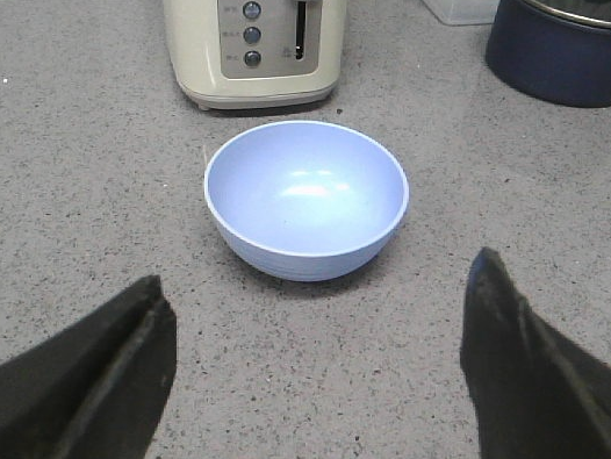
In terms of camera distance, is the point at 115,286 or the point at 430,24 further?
the point at 430,24

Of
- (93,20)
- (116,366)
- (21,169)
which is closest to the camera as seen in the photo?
(116,366)

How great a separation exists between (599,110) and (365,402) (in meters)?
0.40

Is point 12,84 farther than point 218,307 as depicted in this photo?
Yes

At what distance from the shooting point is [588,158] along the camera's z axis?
1.608 feet

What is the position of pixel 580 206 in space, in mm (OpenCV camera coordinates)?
(218, -18, 445)

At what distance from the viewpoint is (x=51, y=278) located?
0.38 m

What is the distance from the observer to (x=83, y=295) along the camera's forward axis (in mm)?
368

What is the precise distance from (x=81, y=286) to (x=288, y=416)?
6.21 inches

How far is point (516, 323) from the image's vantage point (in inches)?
3.68

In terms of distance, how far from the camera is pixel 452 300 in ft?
1.23

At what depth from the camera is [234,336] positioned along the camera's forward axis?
0.35 meters

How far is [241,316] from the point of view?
0.36 m

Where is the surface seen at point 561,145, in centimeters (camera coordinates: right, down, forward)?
(23.1, -7.5, 50.3)

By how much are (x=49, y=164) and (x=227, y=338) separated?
0.22 m

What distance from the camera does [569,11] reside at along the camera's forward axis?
1.628 feet

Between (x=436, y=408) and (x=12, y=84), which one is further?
(x=12, y=84)

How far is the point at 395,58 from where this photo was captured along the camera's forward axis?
602 millimetres

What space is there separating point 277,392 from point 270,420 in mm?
16

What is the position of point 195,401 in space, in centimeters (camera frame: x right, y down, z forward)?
(-5.9, 9.3, 32.1)

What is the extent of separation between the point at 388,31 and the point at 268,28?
0.24m

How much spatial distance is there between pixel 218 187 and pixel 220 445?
0.16 m

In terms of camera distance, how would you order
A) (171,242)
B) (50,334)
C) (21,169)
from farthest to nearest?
(21,169) → (171,242) → (50,334)
